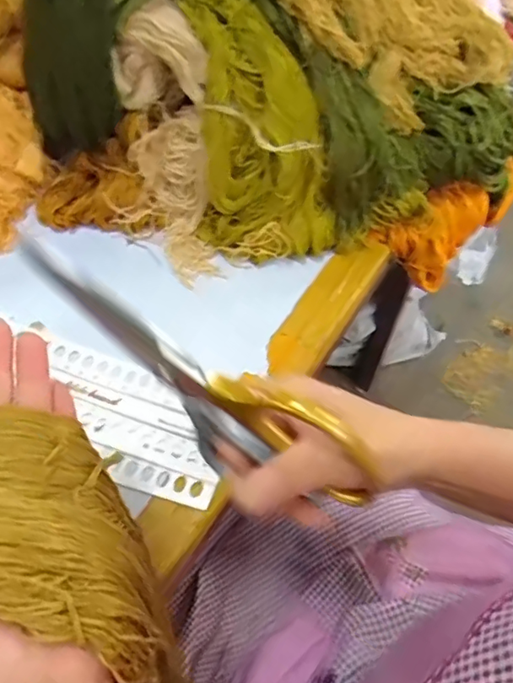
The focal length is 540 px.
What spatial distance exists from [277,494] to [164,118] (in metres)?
0.395

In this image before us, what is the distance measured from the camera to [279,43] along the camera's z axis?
445mm

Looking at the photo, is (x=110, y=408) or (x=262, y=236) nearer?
(x=110, y=408)

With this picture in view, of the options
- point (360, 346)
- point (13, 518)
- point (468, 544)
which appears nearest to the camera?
point (13, 518)

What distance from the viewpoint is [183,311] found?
0.499m

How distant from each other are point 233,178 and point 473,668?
412 millimetres

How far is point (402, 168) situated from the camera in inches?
19.00

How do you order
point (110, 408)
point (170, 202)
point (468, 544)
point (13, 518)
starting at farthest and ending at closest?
point (170, 202) > point (468, 544) > point (110, 408) > point (13, 518)

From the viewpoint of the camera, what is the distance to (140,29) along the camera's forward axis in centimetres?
45.5

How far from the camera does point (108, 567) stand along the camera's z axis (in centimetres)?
23.7

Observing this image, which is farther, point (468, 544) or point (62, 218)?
point (62, 218)

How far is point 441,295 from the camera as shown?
50.04 inches

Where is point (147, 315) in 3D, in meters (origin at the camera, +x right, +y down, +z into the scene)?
(-0.100, -0.023, 0.501)

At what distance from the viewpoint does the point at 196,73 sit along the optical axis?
1.557ft

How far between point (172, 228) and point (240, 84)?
0.489 ft

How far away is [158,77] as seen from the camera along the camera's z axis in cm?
50.7

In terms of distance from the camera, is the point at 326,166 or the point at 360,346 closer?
the point at 326,166

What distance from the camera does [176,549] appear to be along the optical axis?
37.5cm

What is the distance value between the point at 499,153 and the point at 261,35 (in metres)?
0.232

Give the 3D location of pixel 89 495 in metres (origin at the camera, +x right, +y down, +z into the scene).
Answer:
(-0.079, 0.073, 0.254)

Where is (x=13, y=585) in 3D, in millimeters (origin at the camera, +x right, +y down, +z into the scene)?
(-96, 96, 209)

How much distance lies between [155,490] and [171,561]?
55 millimetres

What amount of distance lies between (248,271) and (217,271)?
30 mm
